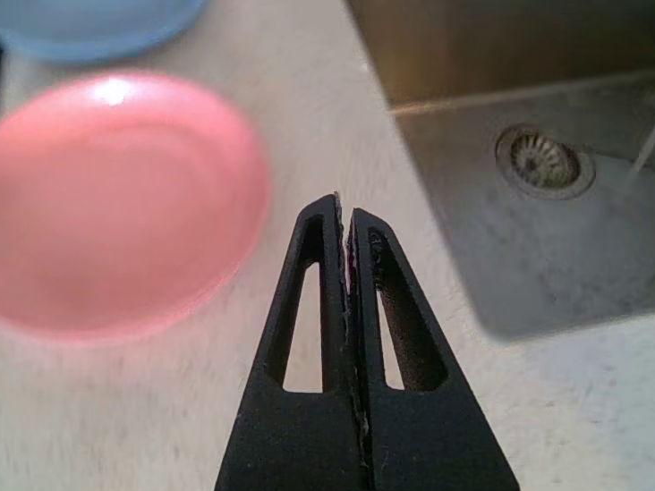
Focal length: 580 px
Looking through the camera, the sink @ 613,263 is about 64.4cm away.
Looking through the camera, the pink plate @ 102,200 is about 37.7cm away.
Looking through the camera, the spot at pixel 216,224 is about 37.4cm away.
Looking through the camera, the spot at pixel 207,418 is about 31.6cm away.
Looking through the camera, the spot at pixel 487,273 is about 62.6cm away.
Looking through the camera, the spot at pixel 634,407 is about 32.8cm away.
